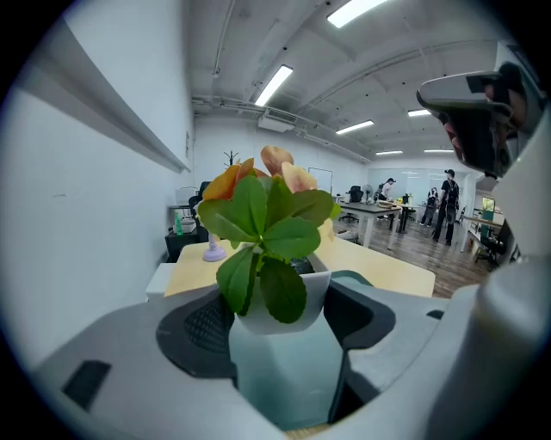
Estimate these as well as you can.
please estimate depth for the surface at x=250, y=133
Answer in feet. approx. 11.7 feet
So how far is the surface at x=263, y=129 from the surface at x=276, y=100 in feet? approx. 3.4 feet
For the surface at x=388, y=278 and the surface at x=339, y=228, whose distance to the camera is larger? the surface at x=339, y=228
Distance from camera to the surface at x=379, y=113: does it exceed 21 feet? no
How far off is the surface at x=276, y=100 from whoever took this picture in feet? approx. 9.3 feet
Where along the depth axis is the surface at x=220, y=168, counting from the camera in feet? approx. 11.4 feet
